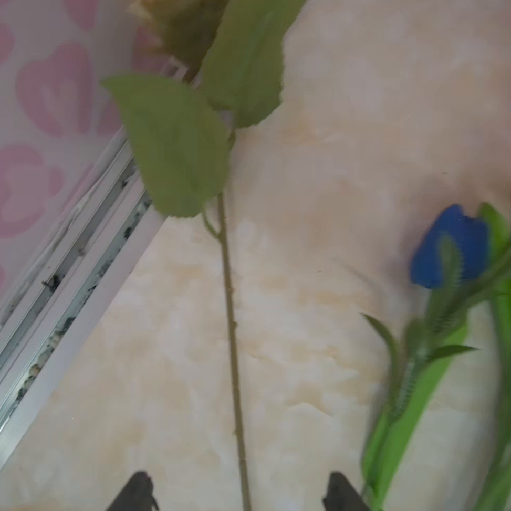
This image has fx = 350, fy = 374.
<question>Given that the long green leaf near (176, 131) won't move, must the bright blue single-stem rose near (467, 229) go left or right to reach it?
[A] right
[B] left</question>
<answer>[B]</answer>
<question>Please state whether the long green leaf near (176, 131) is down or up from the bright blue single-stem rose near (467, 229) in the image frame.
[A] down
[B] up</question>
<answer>[B]</answer>
